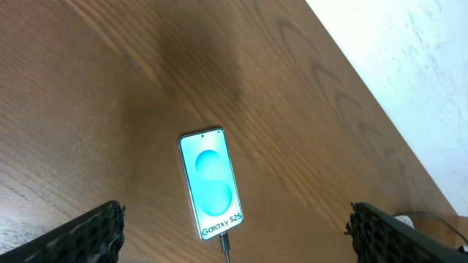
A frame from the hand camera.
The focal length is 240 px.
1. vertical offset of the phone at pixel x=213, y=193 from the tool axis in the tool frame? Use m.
0.152 meters down
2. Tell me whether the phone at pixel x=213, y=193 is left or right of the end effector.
left
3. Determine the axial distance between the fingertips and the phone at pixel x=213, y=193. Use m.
0.191 meters
